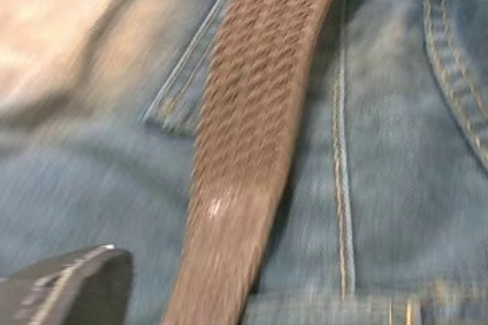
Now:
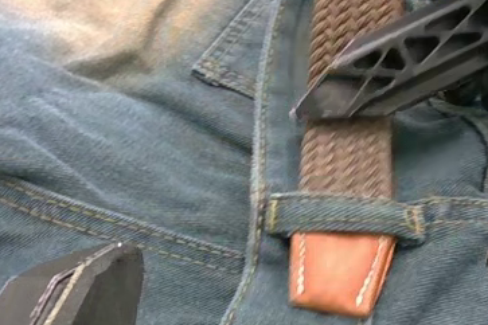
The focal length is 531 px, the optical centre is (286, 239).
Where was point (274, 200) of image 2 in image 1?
moved
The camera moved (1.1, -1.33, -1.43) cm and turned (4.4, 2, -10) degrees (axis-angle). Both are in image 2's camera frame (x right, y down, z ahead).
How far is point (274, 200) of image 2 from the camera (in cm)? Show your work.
In image 1: it moved, so can't triangulate
Estimated depth: about 18.5 cm
